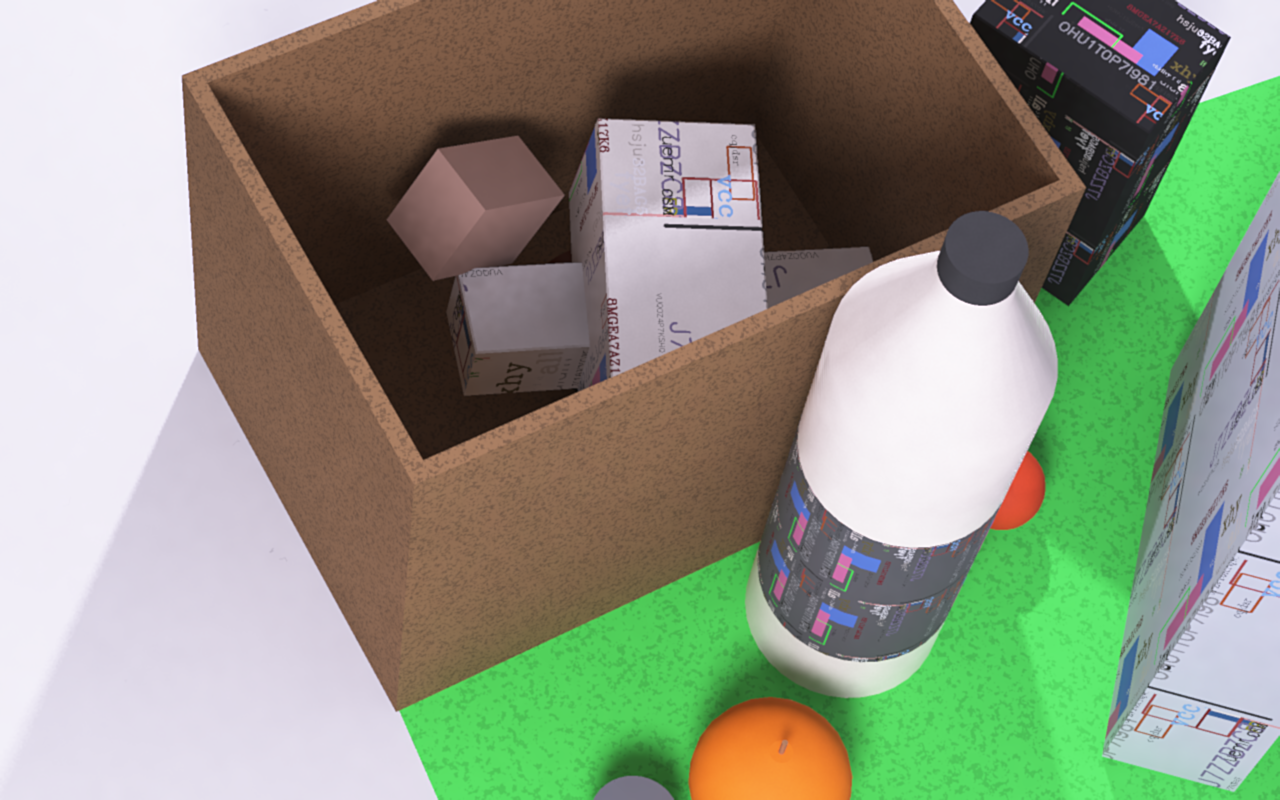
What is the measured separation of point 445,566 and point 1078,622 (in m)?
0.323

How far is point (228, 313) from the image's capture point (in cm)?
123.5

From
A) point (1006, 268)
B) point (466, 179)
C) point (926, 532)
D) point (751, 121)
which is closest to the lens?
point (1006, 268)

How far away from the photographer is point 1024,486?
1.296 metres

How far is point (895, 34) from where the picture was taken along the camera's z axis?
4.049 feet

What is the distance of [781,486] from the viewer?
120.0 centimetres

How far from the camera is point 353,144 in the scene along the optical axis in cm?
123.1

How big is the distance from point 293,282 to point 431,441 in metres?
0.222

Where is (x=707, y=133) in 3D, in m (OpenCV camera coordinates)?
(0.029, -0.114, 1.242)

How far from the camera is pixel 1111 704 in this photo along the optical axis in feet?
4.227

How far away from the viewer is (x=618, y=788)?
1215mm

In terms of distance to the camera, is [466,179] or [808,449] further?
[466,179]

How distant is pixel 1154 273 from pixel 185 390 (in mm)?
467

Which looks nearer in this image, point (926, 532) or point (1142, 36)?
point (926, 532)

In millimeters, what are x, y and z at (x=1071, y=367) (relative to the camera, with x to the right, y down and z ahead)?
(204, -15, 1372)

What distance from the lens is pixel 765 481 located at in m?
1.249

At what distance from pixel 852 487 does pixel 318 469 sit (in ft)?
0.752
